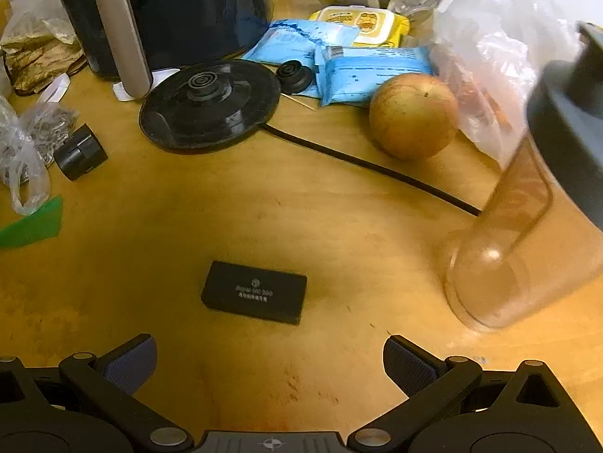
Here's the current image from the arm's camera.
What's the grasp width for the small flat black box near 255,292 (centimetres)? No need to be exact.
3
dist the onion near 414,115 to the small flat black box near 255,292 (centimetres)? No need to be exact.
18
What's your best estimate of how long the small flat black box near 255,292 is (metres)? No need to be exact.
0.07
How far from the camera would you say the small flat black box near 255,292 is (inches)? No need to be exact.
9
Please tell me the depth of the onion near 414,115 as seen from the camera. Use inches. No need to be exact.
10
